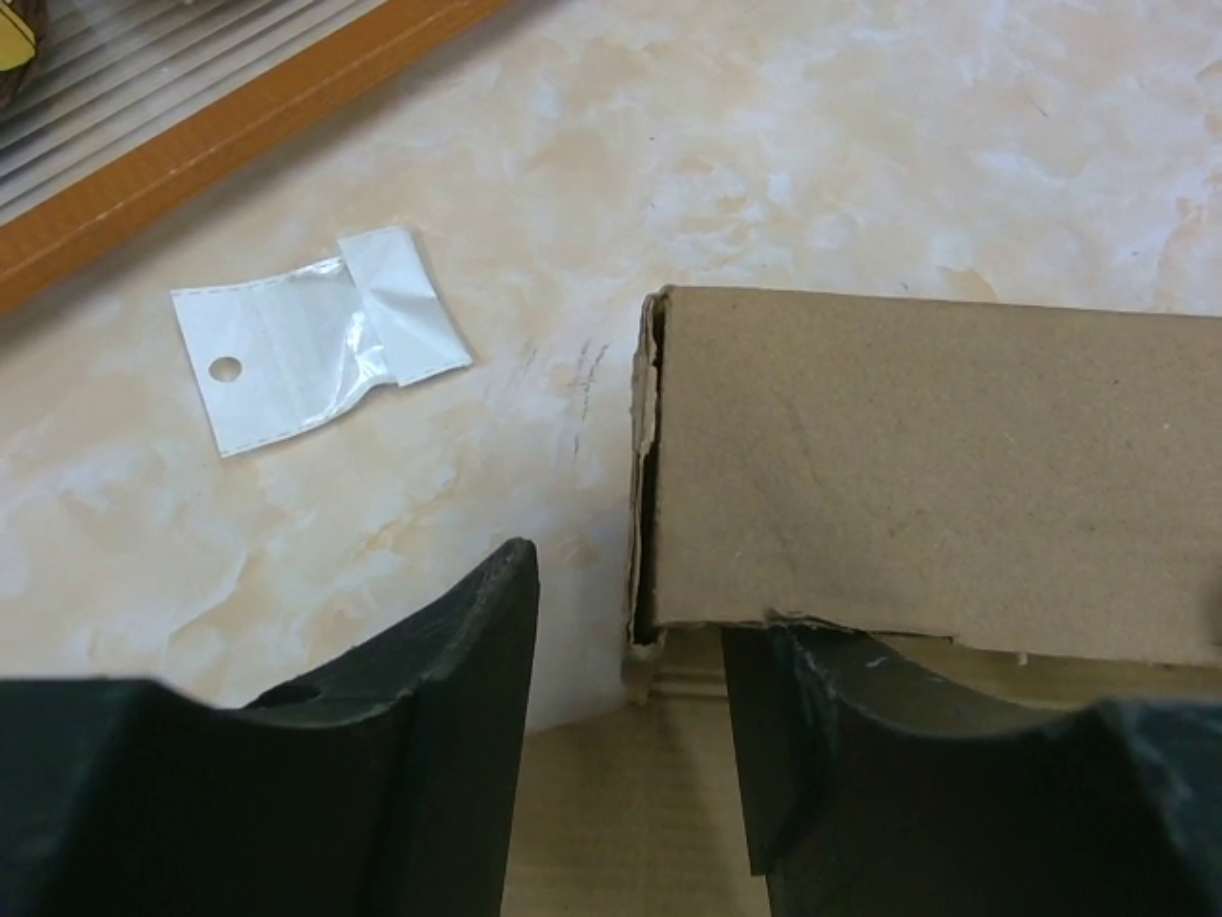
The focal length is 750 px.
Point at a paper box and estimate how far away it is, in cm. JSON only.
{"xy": [978, 476], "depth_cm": 9.8}
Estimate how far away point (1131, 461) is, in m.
0.10
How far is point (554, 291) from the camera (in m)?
0.21
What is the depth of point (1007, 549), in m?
0.10
